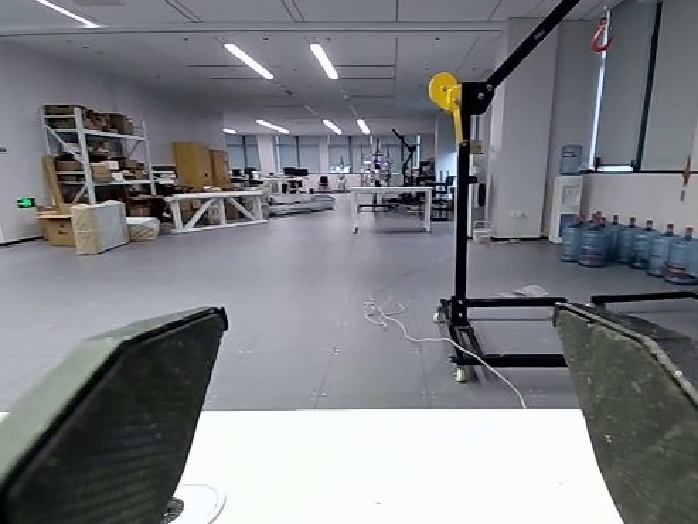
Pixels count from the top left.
Prompt: What's the depth of the point at (305, 503) in this frame? Reply in plain English.
Response: Along the camera's viewing axis, the point at (305, 503) is 305 millimetres out.

Prompt: Which is nearer to the camera, would you say: the point at (659, 356) or the point at (455, 517)? Reply in plain English.
Response: Measured from the camera, the closer of the point at (659, 356) and the point at (455, 517) is the point at (659, 356).

Prompt: how far the point at (129, 353) from the point at (659, 356)
Reply in plain English.
Response: The point at (129, 353) and the point at (659, 356) are 83 millimetres apart.

Prompt: what is distance between the point at (208, 476) and the point at (129, 434)
Reply in plain English.
Response: The straight-line distance between the point at (208, 476) and the point at (129, 434) is 317 millimetres.

Prompt: Which is the more distant of the point at (173, 452) and the point at (208, 476)? Reply in plain English.
Response: Comparing the point at (173, 452) with the point at (208, 476), the object at greater depth is the point at (208, 476).

Prompt: How far off is the point at (129, 353) from whoever took this picture? Reply in plain English.
Response: The point at (129, 353) appears at a camera distance of 69 millimetres.

